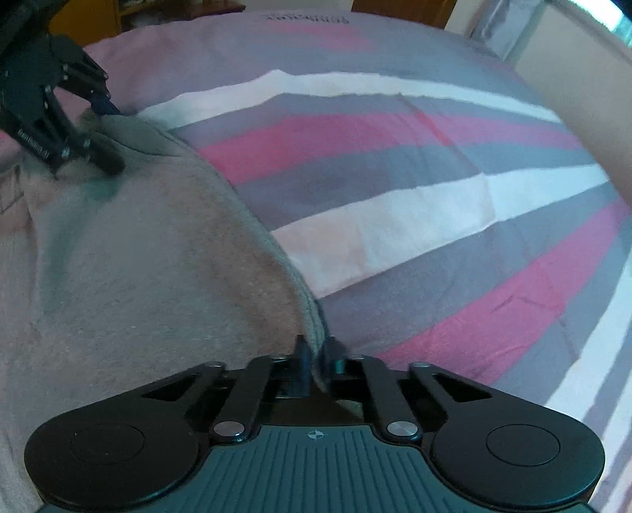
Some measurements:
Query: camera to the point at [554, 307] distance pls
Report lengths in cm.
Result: 20.1 centimetres
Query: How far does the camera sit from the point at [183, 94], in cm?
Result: 24.6 centimetres
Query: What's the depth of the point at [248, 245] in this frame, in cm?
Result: 17.6 centimetres
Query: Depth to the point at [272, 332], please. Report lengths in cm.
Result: 14.8 centimetres
